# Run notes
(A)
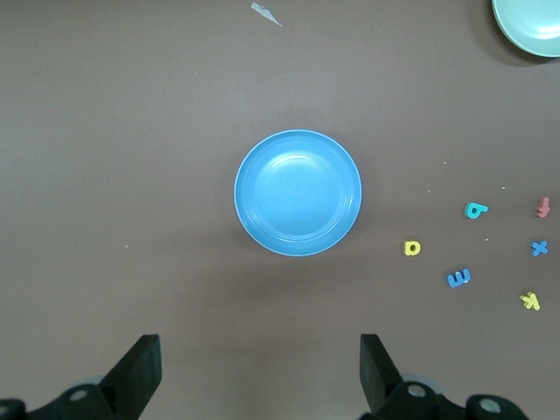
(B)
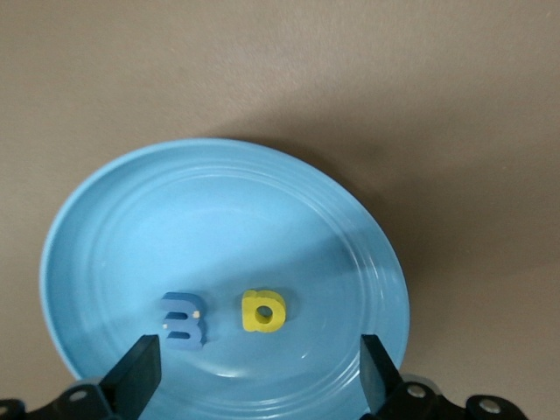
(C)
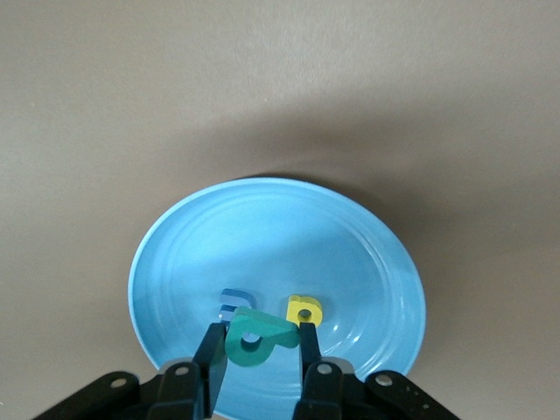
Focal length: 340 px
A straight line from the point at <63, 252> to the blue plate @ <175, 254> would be 0.096 m long.
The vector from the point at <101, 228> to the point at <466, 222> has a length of 0.249 m.
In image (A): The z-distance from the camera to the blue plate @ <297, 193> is 0.542 m.
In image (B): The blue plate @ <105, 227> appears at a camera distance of 0.183 m.
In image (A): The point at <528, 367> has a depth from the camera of 0.604 m.
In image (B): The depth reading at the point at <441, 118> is 0.162 m.
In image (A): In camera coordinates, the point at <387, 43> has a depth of 0.509 m.
